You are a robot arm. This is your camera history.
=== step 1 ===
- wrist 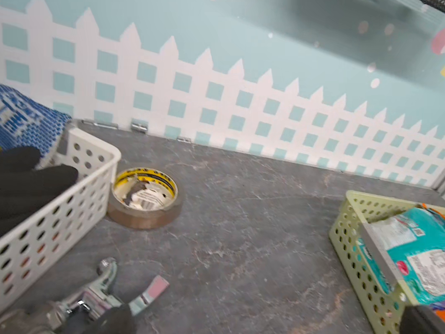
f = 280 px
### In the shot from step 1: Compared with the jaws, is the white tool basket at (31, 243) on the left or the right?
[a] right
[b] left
b

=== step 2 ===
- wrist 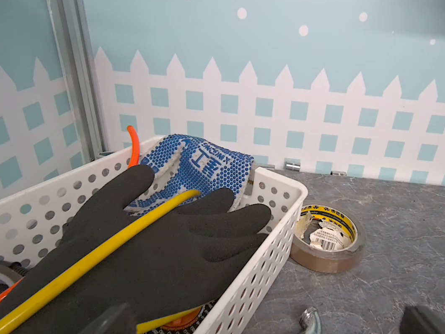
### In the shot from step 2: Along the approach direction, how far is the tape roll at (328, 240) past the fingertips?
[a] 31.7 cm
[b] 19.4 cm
b

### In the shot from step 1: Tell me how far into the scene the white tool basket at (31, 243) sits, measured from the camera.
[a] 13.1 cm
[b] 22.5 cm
b

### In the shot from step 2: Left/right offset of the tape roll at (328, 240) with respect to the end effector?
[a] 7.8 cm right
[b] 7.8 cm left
a

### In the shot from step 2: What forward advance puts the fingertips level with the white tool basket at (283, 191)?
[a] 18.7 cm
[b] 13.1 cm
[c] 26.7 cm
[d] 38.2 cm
a

